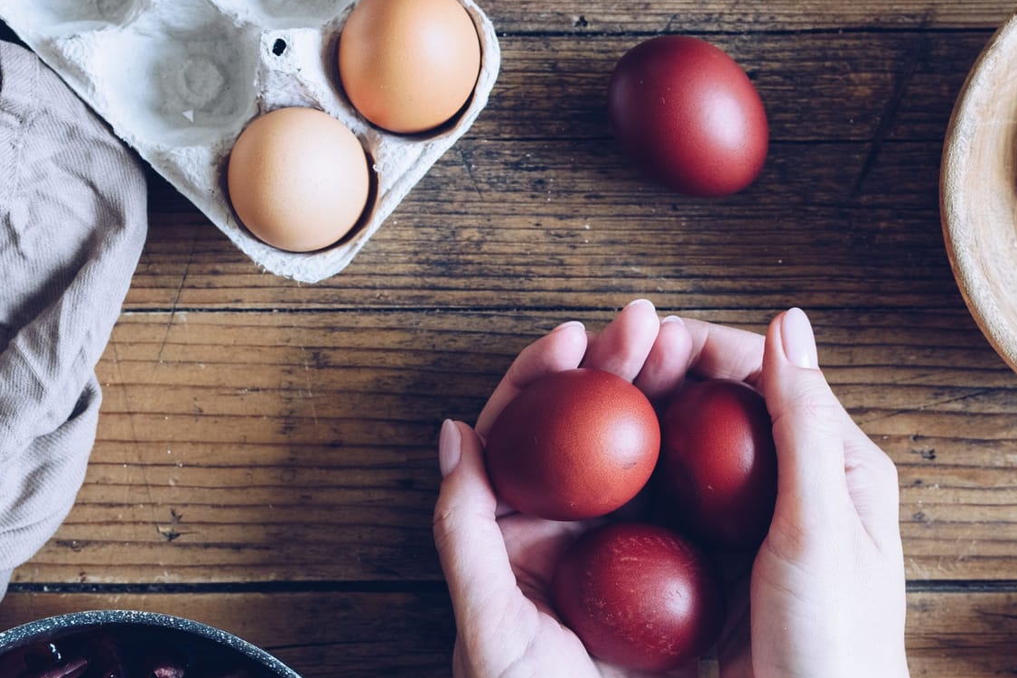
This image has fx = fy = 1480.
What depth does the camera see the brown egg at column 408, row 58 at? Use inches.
18.2 inches.
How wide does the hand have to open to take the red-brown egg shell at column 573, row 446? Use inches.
1.7 inches.
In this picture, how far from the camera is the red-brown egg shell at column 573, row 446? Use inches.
17.0 inches.
